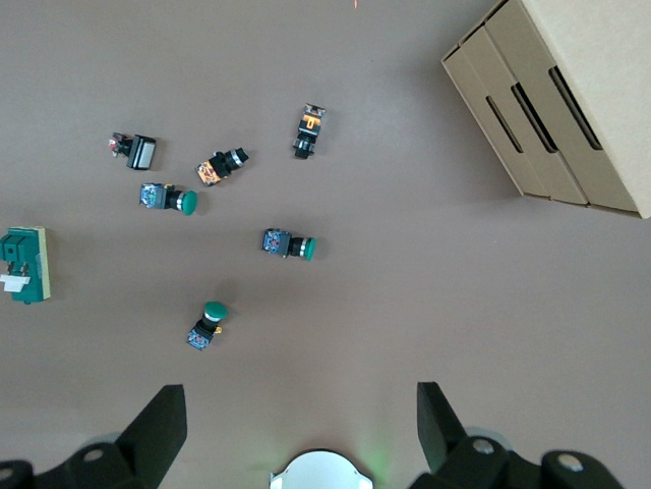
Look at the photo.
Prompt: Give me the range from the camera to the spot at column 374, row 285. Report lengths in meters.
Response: Around 0.646 meters

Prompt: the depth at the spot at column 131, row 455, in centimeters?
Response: Around 11.2 centimeters

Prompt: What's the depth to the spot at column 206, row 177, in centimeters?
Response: Around 59.0 centimeters

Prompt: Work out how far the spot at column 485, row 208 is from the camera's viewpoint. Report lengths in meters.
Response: Around 0.615 meters

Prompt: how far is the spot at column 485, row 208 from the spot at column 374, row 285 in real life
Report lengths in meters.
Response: Around 0.213 meters

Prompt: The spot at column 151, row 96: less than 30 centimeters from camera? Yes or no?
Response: No

